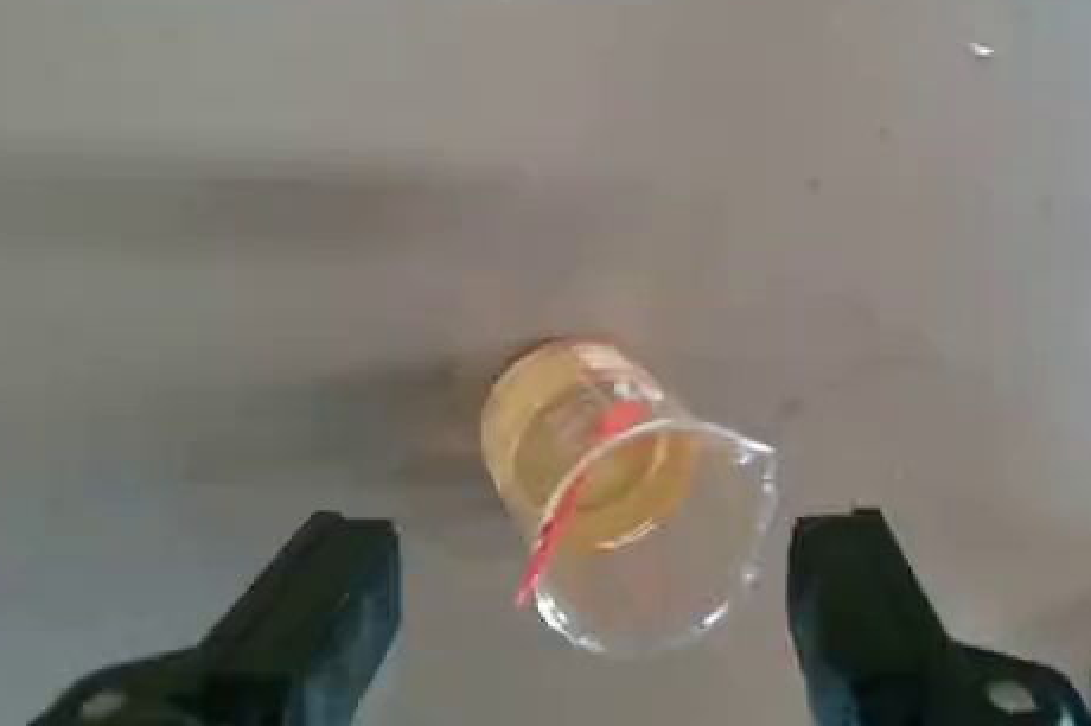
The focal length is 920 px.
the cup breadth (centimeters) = 7.6
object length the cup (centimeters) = 11.0
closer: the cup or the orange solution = orange solution
